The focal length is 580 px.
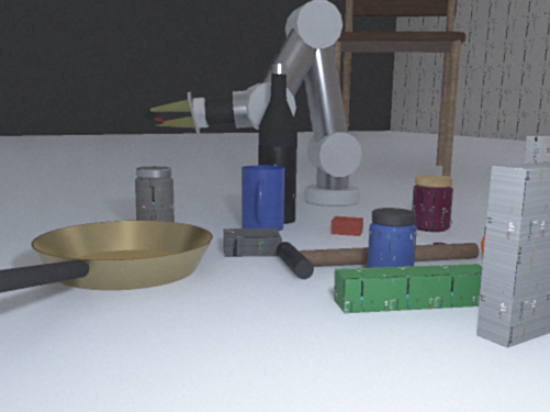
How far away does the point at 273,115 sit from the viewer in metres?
1.11

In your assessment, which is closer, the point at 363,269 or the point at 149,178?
the point at 363,269

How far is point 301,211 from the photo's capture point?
1.27 m

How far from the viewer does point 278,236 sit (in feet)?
2.95

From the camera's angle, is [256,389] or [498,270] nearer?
[256,389]

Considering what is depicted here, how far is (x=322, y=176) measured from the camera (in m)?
1.36

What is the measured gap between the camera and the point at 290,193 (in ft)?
3.71

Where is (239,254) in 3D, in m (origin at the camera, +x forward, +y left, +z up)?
(0.888, 0.054, -0.074)

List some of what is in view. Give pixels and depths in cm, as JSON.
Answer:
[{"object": "bottle", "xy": [280, 138], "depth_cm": 110.3}, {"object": "jar", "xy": [392, 237], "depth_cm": 72.5}, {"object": "block", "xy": [347, 225], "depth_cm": 104.2}, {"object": "mug", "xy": [262, 197], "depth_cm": 101.4}]

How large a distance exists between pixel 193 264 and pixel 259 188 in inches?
10.67

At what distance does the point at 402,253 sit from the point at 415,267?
1.36 inches

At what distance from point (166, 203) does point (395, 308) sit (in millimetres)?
479

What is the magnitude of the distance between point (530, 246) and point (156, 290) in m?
0.43

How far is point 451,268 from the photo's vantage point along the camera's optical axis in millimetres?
696

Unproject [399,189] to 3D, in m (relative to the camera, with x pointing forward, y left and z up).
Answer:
(1.628, -0.347, 0.046)

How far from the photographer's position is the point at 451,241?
1013 mm

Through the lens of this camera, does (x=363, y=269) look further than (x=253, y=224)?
No

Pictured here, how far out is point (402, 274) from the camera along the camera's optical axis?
2.201 feet
